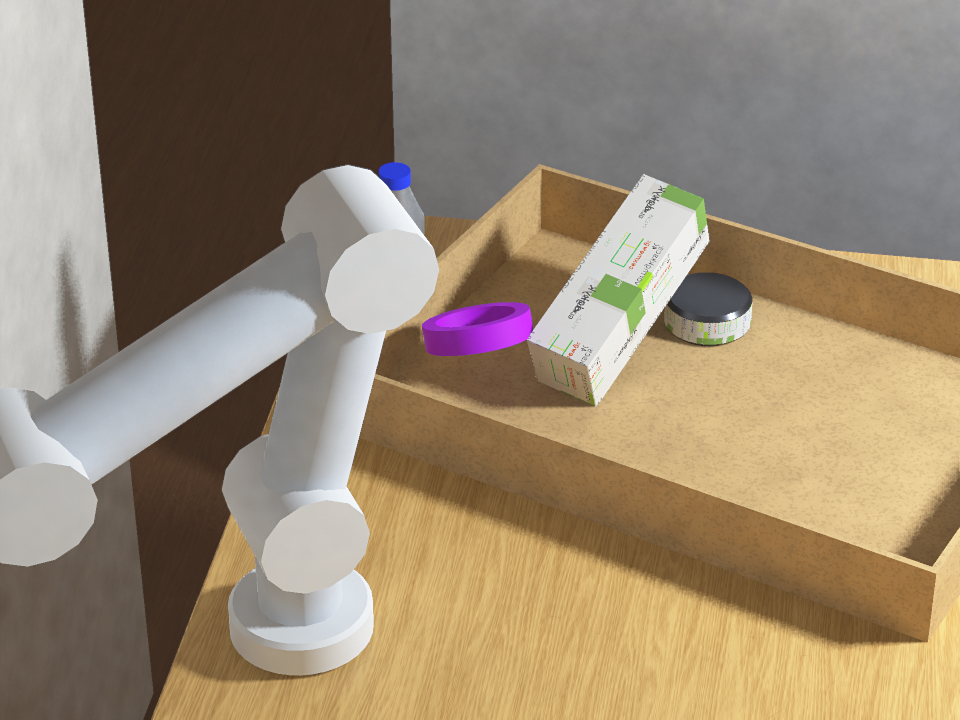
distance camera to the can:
2.6 metres.
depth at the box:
2.5 metres.
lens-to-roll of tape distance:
2.4 metres.
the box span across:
0.1 metres.
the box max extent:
0.2 metres.
